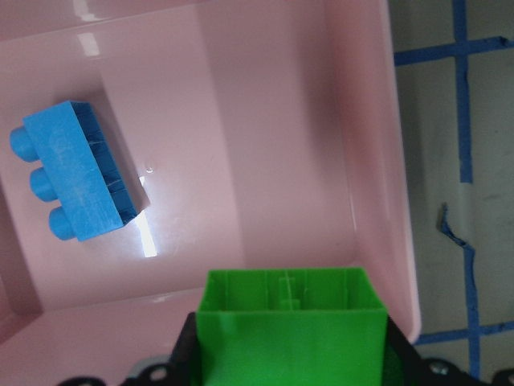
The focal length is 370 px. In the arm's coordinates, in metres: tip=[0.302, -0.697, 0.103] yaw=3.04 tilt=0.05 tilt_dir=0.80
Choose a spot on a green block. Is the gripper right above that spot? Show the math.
Green block: at (284, 327)
Spot straight below the gripper: (286, 327)
Error right in the picture ≈ -0.002 m
Error up in the picture ≈ 0.018 m
Picture right, in the arm's axes = (cos(yaw), sin(yaw)) = (cos(3.04), sin(3.04)) = (-0.995, 0.101)
Picture up, in the arm's axes = (-sin(yaw), cos(yaw)) = (-0.101, -0.995)
Move = error right · picture right + error up · picture up = -0.002 · (-0.995, 0.101) + 0.018 · (-0.101, -0.995) = (0.000, -0.018) m
Goal = tip + move = (0.302, -0.697) + (0.000, -0.018) = (0.302, -0.715) m
Distance to move = √(0.000² + (-0.018)²) = 0.018 m
Lined up (within 0.02 m)? 0.018 < 0.02, so yes
